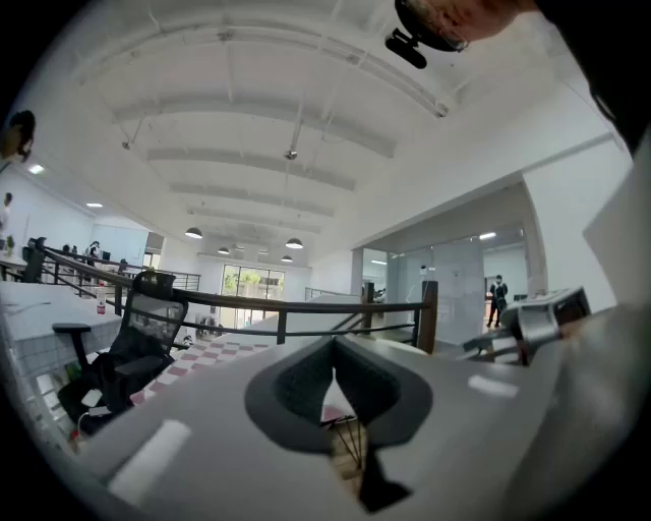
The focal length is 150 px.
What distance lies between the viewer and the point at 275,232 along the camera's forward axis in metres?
5.746

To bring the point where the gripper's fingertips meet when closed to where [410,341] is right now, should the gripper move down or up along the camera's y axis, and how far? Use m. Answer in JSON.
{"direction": "down", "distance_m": 0.838}

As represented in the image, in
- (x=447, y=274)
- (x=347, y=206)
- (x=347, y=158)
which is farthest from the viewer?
(x=347, y=206)

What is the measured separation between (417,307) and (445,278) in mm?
2439

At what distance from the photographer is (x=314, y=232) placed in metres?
5.775

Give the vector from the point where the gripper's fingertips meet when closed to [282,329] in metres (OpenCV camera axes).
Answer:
(-0.337, 0.434, 0.911)

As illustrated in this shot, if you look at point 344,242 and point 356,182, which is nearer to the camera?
point 356,182

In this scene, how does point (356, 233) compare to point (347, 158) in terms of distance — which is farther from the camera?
point (356, 233)

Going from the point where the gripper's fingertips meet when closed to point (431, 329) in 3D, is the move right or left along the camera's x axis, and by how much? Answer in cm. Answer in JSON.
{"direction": "right", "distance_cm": 121.5}

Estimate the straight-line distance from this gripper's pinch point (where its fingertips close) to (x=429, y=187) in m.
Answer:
2.216

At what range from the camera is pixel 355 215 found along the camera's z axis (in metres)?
3.577

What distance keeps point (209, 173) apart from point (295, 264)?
427.2cm

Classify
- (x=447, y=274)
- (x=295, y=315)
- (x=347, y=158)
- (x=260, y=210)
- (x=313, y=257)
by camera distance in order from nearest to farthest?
1. (x=295, y=315)
2. (x=347, y=158)
3. (x=447, y=274)
4. (x=260, y=210)
5. (x=313, y=257)

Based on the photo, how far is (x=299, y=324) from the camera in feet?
7.779

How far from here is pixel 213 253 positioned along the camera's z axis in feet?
17.386

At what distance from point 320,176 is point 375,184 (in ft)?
4.253

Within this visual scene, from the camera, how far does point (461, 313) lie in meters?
2.653

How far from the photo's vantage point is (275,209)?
179.74 inches

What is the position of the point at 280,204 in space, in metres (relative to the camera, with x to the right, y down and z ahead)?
(-1.423, -1.687, 4.277)

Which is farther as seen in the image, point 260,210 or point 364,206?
point 260,210

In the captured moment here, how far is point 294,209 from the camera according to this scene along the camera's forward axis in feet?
14.914

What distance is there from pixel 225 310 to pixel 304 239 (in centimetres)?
430.0

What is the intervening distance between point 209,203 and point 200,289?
3.336m

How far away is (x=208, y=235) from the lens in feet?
17.303

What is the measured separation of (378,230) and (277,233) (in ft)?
14.152

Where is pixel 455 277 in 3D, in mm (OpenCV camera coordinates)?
(2877, 371, 2908)

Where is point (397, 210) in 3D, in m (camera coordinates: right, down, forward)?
(1.078, -0.800, 2.231)
